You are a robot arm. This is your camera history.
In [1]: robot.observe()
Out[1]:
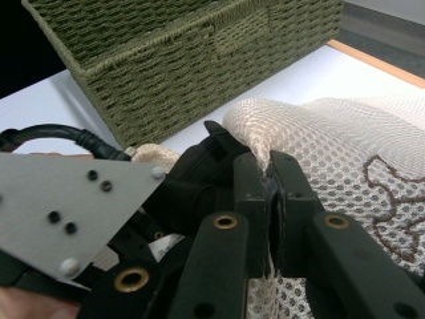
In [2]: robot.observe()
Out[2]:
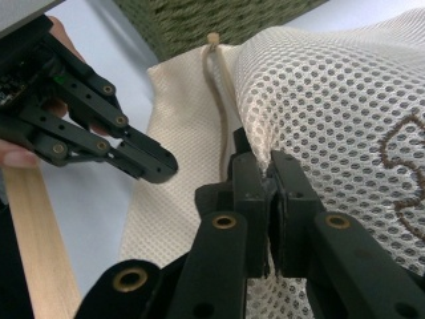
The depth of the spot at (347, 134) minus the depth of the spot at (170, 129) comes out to -0.151 m.
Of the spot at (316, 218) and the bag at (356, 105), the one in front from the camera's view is the spot at (316, 218).
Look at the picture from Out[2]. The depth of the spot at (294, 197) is 0.077 m.
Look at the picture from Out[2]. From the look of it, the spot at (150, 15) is 0.261 m from the camera.
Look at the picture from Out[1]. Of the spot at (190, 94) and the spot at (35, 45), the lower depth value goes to the spot at (190, 94).
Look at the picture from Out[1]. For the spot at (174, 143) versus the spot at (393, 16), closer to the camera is the spot at (174, 143).
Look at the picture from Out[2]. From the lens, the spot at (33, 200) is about 0.284 m away.
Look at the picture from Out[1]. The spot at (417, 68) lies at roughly 1.194 m from the camera.
